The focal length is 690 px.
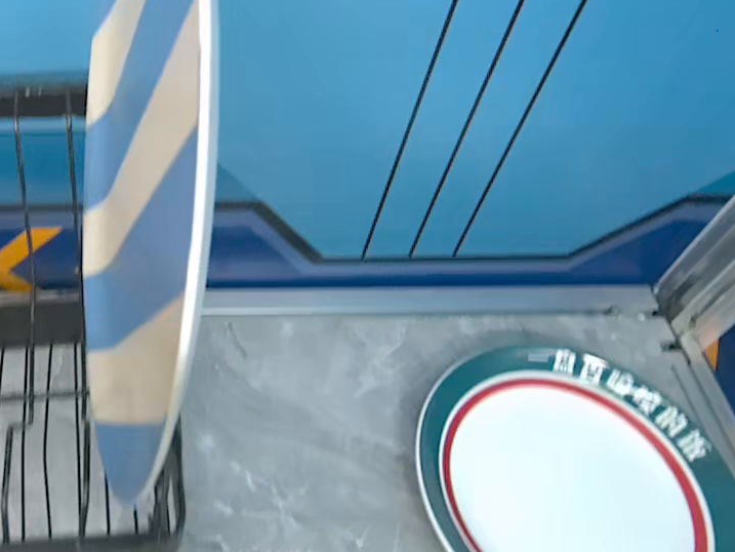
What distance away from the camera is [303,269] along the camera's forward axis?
1.930ft

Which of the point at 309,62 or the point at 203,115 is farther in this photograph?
the point at 309,62

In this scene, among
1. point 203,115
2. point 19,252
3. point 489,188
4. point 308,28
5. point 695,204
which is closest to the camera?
point 203,115

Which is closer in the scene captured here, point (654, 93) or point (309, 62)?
point (309, 62)

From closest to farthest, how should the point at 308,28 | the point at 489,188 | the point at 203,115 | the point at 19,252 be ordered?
1. the point at 203,115
2. the point at 308,28
3. the point at 19,252
4. the point at 489,188

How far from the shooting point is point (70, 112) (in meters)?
0.310

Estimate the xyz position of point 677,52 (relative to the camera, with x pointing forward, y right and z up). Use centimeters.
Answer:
(50.7, 17.1, 12.4)

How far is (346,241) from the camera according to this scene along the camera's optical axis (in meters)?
0.578

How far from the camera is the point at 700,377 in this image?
2.249 feet

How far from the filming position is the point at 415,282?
0.623 metres

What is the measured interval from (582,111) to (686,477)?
0.773 feet

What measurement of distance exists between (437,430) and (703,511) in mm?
166

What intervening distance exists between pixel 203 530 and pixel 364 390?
160 mm

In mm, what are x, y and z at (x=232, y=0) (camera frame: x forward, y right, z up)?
(393, -77, 146)

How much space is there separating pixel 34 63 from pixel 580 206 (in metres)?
0.415

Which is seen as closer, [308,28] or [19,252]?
[308,28]

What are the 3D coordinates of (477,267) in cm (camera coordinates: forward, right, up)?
(63.5, 7.9, 0.6)

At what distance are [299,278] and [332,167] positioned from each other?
0.373 feet

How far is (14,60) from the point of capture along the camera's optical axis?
37.8 centimetres

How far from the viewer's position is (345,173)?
1.705ft

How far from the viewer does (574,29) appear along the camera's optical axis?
472 millimetres

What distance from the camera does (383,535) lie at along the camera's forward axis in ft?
1.574

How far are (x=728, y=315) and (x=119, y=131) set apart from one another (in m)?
0.555
